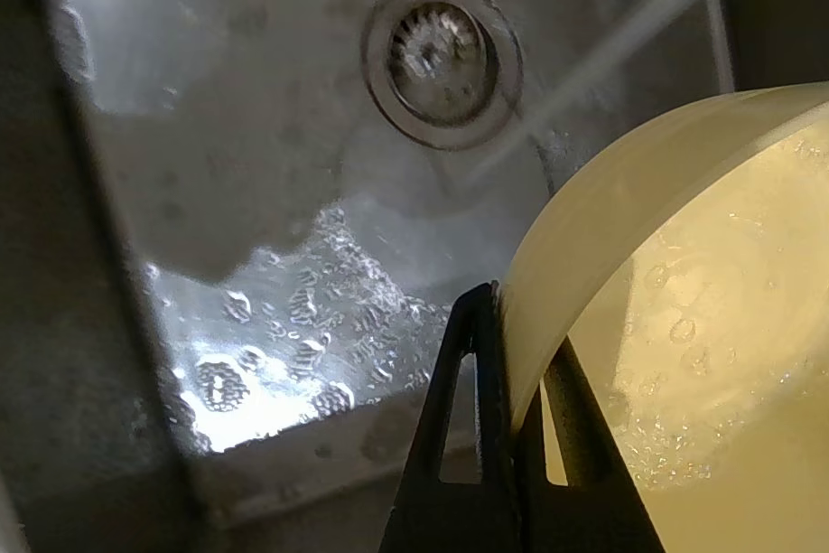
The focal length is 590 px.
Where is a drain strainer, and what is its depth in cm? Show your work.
Location: (439, 46)
Endpoints: (365, 74), (520, 74)
Size in pixels = 520 - 365 = 155 px
Real size: about 11.3 cm
Distance from the camera = focal length * real size / size in pixels = 590 * 11.3 / 155 = 43.0 cm
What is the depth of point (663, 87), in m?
0.459
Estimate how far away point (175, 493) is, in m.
0.353
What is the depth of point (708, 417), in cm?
16.8
